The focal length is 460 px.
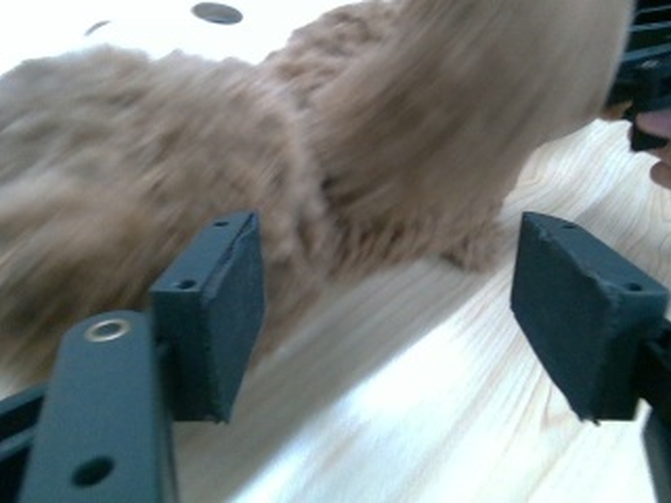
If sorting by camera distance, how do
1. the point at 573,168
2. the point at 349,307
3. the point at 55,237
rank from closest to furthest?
the point at 55,237 → the point at 349,307 → the point at 573,168

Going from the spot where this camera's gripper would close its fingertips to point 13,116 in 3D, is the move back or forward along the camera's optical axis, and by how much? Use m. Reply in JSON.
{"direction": "forward", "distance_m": 0.026}

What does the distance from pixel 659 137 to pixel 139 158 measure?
9.15 inches

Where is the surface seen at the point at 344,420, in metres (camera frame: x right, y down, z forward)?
(0.004, 0.071, 0.190)

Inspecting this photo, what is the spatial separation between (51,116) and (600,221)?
326 millimetres

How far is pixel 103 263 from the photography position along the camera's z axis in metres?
0.13

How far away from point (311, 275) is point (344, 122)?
5.6 cm

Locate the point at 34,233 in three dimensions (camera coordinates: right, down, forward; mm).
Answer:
(-78, -5, 122)

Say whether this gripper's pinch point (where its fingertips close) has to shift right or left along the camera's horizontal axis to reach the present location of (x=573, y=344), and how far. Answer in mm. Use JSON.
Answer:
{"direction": "right", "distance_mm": 33}

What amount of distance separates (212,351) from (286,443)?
11.8 cm

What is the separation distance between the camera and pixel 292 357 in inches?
8.08

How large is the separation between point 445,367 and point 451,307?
38 mm

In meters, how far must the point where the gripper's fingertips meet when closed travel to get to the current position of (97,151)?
0.09

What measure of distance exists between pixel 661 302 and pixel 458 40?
108 mm

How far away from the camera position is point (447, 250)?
26.6 cm

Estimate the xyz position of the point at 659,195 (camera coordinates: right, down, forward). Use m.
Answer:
(0.261, -0.045, 0.351)

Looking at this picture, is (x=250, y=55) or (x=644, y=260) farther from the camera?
(x=250, y=55)

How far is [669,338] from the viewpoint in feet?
0.23

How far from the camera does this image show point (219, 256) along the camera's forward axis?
0.09m

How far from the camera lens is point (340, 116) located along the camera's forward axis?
16.1 centimetres

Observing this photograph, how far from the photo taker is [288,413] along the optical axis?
18.8 cm

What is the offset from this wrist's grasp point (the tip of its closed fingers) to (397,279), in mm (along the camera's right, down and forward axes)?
(23, 20, 139)

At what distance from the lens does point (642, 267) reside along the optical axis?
0.29m

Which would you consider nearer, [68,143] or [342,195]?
[68,143]

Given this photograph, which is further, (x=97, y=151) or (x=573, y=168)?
(x=573, y=168)

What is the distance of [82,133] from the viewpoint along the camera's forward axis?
0.444 feet

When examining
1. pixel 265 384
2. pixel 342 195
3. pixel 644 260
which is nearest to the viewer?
pixel 342 195
